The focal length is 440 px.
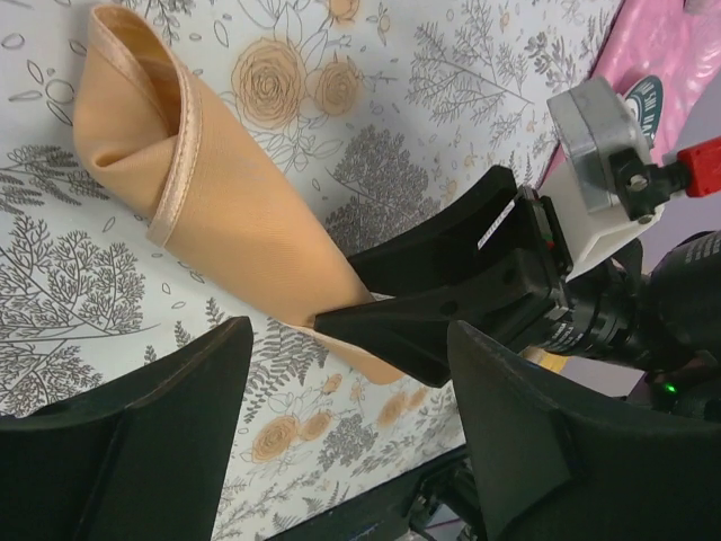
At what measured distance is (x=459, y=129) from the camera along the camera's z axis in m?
0.313

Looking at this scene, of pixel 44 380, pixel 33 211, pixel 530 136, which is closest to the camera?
pixel 33 211

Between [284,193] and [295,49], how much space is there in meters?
0.074

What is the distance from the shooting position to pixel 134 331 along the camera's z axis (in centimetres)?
20.8

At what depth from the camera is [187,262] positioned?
0.183m

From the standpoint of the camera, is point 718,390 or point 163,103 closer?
point 163,103

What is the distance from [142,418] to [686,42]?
2.369ft

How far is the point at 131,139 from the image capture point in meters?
0.143

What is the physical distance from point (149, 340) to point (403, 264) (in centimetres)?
14.2

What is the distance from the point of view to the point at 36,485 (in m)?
0.053

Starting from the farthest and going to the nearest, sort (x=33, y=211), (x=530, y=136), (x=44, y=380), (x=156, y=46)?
(x=530, y=136)
(x=44, y=380)
(x=33, y=211)
(x=156, y=46)

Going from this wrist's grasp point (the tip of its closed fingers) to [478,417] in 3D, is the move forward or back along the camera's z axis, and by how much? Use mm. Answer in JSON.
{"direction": "back", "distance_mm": 37}

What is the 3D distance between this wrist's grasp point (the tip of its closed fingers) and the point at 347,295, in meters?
0.088

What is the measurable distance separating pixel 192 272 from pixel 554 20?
0.331 m

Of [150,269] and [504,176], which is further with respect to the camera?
[504,176]

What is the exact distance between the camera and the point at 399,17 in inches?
9.28

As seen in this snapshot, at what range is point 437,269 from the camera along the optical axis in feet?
0.857

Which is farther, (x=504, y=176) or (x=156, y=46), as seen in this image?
(x=504, y=176)

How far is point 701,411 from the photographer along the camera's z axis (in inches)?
8.96

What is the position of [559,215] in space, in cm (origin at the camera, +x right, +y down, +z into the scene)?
(9.8, -2.8, 20.8)

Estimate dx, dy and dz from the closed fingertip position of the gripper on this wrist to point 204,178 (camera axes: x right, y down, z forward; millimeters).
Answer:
(-50, -51, 4)

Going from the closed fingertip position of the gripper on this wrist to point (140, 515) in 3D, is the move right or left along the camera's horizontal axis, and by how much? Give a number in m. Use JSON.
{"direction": "left", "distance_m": 0.035}

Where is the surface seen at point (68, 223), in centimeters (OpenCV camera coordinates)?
(-11.0, -2.0, 16.9)

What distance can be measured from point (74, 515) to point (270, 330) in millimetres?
210

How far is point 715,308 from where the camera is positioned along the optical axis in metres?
0.192

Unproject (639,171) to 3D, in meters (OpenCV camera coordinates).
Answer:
(0.105, -0.038, 0.160)

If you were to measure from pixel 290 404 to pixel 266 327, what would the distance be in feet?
0.253
